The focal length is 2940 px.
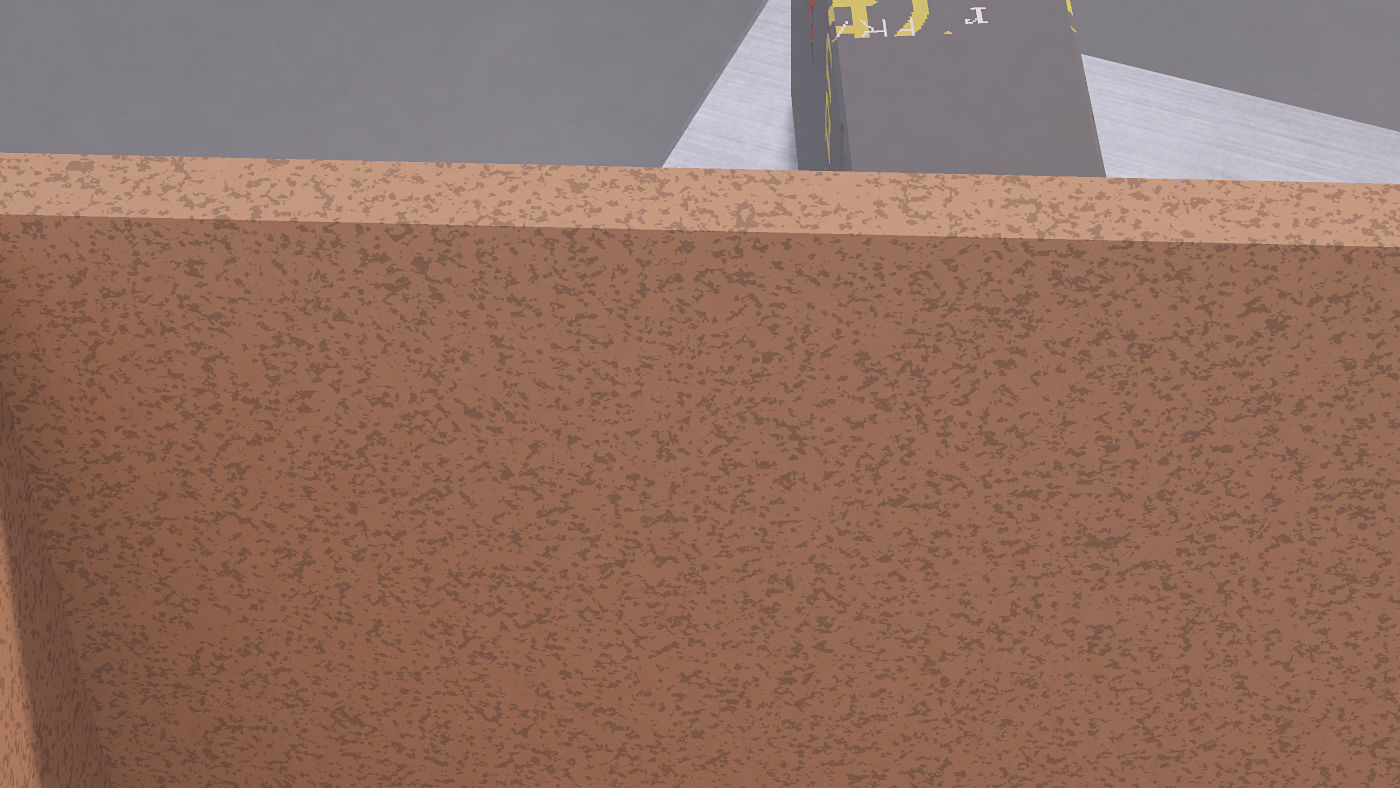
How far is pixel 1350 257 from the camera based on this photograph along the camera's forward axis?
30.0cm

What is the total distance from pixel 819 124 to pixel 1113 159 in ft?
0.316

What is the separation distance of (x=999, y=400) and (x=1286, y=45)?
152.6 cm

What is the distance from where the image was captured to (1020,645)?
1.142 feet

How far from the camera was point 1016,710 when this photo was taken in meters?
0.357

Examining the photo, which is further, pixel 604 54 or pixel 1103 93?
pixel 604 54

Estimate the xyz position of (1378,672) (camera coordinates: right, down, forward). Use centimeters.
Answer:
(8.0, 3.3, 34.8)

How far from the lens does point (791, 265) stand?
1.003ft

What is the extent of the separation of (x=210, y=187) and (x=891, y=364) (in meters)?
0.075

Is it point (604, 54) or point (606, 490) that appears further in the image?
point (604, 54)

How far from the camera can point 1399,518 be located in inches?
12.93

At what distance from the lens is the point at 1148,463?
32.4 centimetres

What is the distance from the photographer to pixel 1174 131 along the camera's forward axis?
57.0 centimetres

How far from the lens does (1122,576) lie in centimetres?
33.8

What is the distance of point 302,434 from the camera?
1.078ft

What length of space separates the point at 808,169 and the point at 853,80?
0.087 m

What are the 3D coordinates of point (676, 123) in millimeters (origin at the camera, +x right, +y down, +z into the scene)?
(-14, -162, 1754)

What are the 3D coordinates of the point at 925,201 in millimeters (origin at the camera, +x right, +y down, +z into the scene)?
(23, -20, 305)

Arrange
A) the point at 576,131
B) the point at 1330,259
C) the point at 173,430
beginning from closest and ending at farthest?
the point at 1330,259 → the point at 173,430 → the point at 576,131

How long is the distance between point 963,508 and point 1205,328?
0.038 meters

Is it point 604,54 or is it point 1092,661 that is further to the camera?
point 604,54

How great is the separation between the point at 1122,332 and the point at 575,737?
0.314 ft

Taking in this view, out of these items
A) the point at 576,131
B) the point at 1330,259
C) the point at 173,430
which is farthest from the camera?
the point at 576,131
